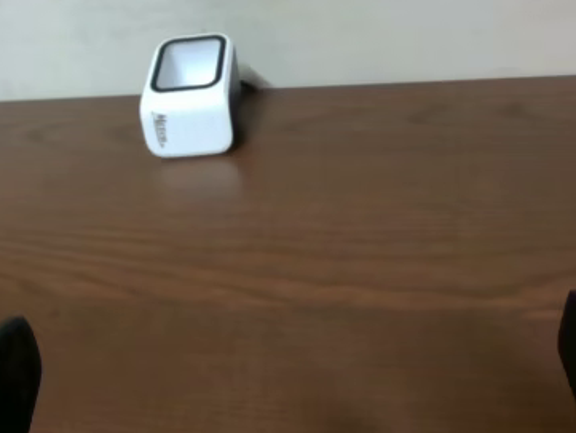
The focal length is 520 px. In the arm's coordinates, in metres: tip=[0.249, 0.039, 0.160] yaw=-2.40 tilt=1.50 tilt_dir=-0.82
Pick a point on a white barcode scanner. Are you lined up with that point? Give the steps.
White barcode scanner: at (190, 90)
Where the gripper would land if lowered straight down: below the image
Error right in the image ≈ -0.105 m
Error up in the image ≈ 0.400 m
Image right, in the arm's axes = (cos(yaw), sin(yaw)) = (cos(-2.40), sin(-2.40)) = (-0.737, -0.675)
Image up, in the arm's axes = (-sin(yaw), cos(yaw)) = (0.675, -0.737)
Move = error right × image right + error up × image up = -0.105 × (-0.737, -0.675) + 0.400 × (0.675, -0.737) = (0.347, -0.224) m
New position = tip + move = (0.249, 0.039) + (0.347, -0.224) = (0.596, -0.185) m
Distance to move = √(0.347² + (-0.224)²) = 0.413 m
Lined up (within 0.02 m)? 0.413 ≥ 0.02, so no
